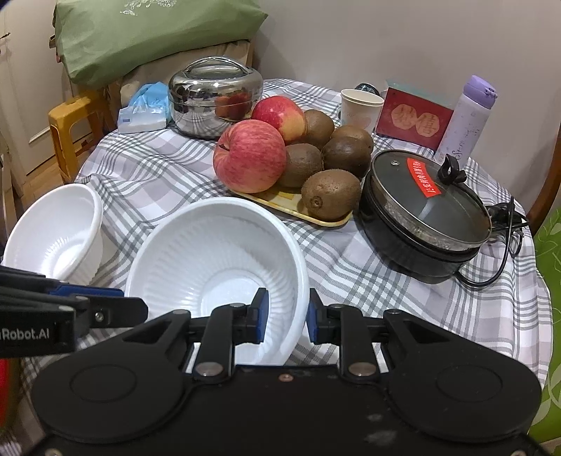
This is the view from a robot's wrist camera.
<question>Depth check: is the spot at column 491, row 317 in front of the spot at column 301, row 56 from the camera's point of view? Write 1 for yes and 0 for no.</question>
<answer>1</answer>
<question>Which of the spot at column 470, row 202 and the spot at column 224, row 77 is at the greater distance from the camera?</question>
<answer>spot at column 224, row 77</answer>
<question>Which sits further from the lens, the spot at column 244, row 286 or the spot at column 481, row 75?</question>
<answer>spot at column 481, row 75</answer>
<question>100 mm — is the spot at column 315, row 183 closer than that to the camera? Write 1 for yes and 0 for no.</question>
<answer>0</answer>
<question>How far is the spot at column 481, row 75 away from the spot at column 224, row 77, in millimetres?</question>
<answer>530</answer>
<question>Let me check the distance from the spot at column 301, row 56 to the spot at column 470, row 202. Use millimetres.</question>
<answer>603</answer>
